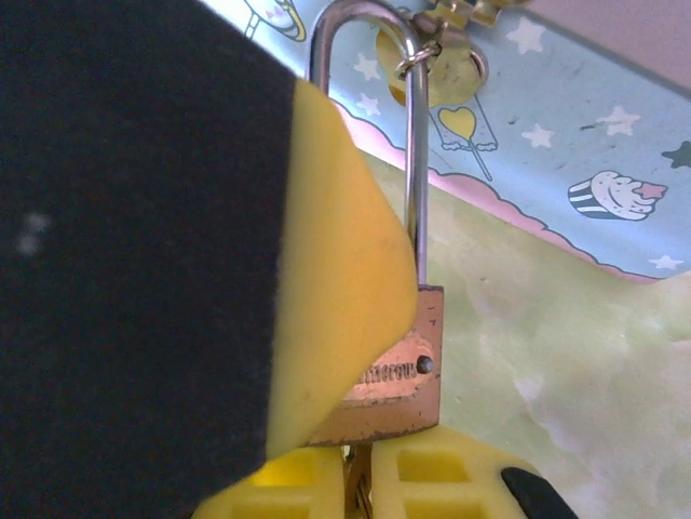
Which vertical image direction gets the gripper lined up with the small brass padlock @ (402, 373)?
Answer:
up
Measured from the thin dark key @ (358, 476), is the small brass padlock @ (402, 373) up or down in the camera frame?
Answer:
up
